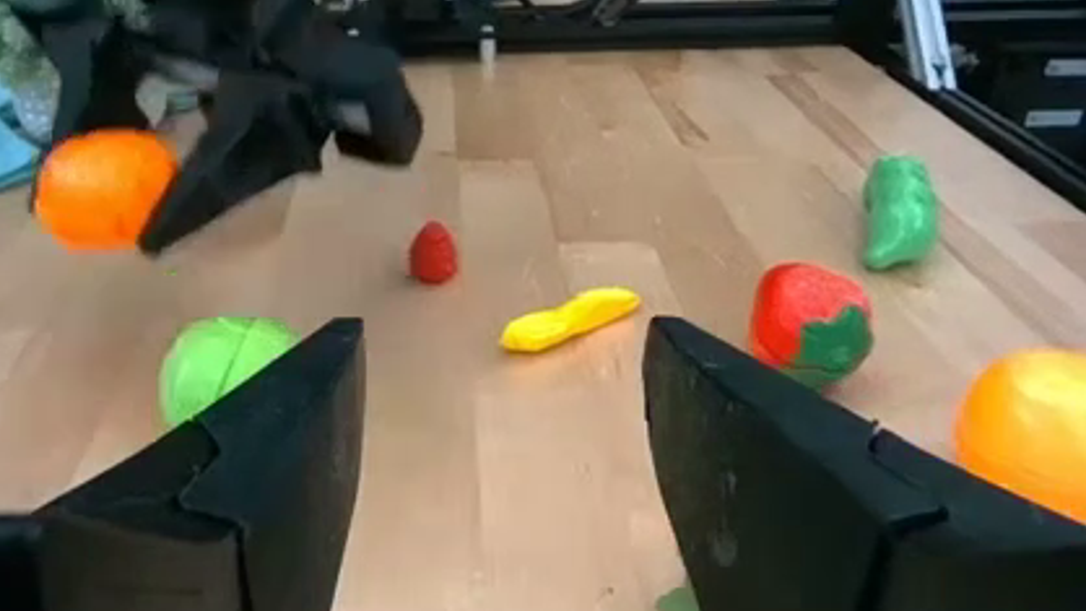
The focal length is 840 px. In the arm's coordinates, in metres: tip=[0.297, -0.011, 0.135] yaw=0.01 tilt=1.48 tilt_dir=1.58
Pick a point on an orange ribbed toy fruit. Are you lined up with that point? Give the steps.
Orange ribbed toy fruit: pixel (1063, 432)
Where the gripper would land, going straight down: below the image
Offset right in the image ~ 0.173 m
Offset up in the image ~ 0.102 m
Image right, in the arm's axes = (cos(yaw), sin(yaw)) = (cos(0.01), sin(0.01)) = (1.000, 0.010)
Image up, in the arm's axes = (-sin(yaw), cos(yaw)) = (-0.010, 1.000)
Move = offset right * image right + offset up * image up = 0.173 * (1.000, 0.010) + 0.102 * (-0.010, 1.000) = (0.172, 0.104) m
New position = tip + move = (0.297, -0.011) + (0.172, 0.104) = (0.469, 0.093) m
Length of the move = sqrt(0.172**2 + 0.104**2) = 0.201 m
Lined up (within 0.02 m)? 0.201 >= 0.02, so no
